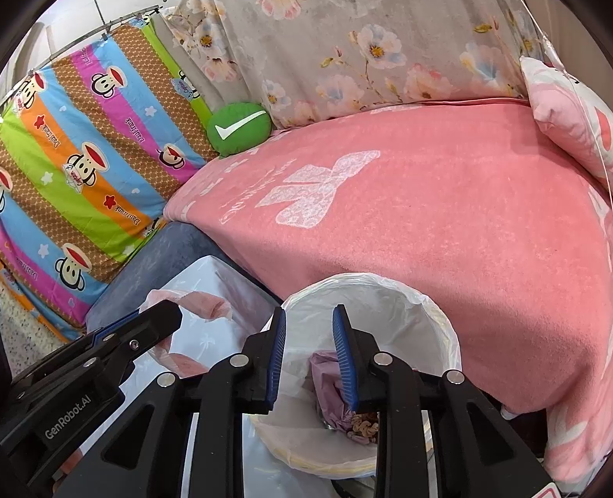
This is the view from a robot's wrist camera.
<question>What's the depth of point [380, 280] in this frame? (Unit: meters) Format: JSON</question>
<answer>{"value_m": 0.289}</answer>
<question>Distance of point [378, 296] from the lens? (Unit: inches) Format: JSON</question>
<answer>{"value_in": 12.2}</answer>
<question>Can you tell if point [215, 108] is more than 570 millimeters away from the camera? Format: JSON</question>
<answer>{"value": true}</answer>
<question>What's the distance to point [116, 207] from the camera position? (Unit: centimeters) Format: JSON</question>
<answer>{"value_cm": 84.9}</answer>
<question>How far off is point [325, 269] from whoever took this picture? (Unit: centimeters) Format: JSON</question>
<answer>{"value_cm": 36.3}</answer>
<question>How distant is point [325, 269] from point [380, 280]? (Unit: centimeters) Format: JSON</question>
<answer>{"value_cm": 9.8}</answer>
